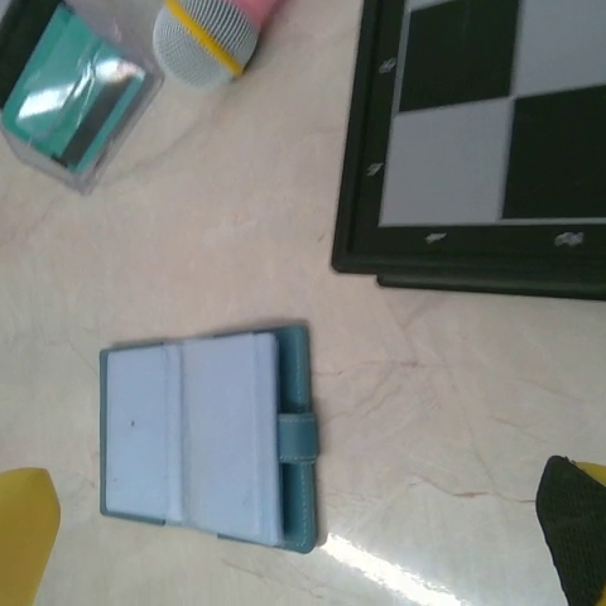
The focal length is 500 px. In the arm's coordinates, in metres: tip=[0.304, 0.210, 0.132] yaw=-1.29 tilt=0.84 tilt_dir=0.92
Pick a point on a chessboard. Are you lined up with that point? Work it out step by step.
Chessboard: at (527, 131)
Spot straight below the gripper: (474, 440)
Error right in the image ≈ 0.036 m
Error up in the image ≈ 0.097 m
Image right, in the arm's axes = (cos(yaw), sin(yaw)) = (cos(-1.29), sin(-1.29)) = (0.277, -0.961)
Image up, in the arm's axes = (-sin(yaw), cos(yaw)) = (0.961, 0.277)
Move = error right * image right + error up * image up = 0.036 * (0.277, -0.961) + 0.097 * (0.961, 0.277) = (0.103, -0.008) m
Target = tip + move = (0.304, 0.210) + (0.103, -0.008) = (0.407, 0.202) m
Length of the move = sqrt(0.103^2 + (-0.008)^2) = 0.103 m
Lined up (within 0.02 m)? 0.103 >= 0.02, so no
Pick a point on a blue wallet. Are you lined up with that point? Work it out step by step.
Blue wallet: at (210, 423)
Spot straight below the gripper: (474, 440)
Error right in the image ≈ -0.128 m
Error up in the image ≈ 0.005 m
Image right, in the arm's axes = (cos(yaw), sin(yaw)) = (cos(-1.29), sin(-1.29)) = (0.277, -0.961)
Image up, in the arm's axes = (-sin(yaw), cos(yaw)) = (0.961, 0.277)
Move = error right * image right + error up * image up = -0.128 * (0.277, -0.961) + 0.005 * (0.961, 0.277) = (-0.031, 0.124) m
Target = tip + move = (0.304, 0.210) + (-0.031, 0.124) = (0.273, 0.334) m
Length of the move = sqrt((-0.031)^2 + 0.124^2) = 0.128 m
Lined up (within 0.02 m)? 0.128 >= 0.02, so no
